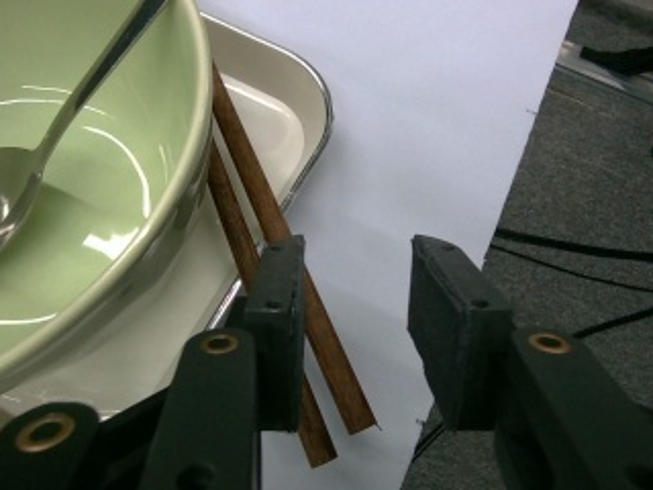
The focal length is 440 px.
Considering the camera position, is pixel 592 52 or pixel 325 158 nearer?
pixel 325 158

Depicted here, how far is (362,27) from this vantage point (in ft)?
0.598

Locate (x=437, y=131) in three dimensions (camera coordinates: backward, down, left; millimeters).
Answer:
(-166, -43, -42)

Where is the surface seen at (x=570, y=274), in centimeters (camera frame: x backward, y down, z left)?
(-82.6, 5.5, -45.4)

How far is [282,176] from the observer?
15.2 cm

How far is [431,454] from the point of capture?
71.0 centimetres

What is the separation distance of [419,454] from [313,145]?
2.244 feet

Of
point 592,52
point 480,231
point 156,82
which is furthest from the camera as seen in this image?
point 592,52

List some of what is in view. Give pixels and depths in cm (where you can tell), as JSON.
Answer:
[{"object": "small white square tray", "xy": [282, 113], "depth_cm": 16.0}, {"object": "pale green ceramic bowl", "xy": [41, 205]}]

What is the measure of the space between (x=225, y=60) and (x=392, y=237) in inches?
3.46

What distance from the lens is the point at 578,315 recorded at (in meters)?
0.800

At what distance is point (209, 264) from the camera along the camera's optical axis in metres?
0.139

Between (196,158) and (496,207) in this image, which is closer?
(196,158)

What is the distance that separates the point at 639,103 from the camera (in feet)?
3.233

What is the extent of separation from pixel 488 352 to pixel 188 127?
6.5 cm

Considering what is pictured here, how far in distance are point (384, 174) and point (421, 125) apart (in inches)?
1.05

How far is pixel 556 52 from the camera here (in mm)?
187

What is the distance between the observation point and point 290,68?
0.495 ft
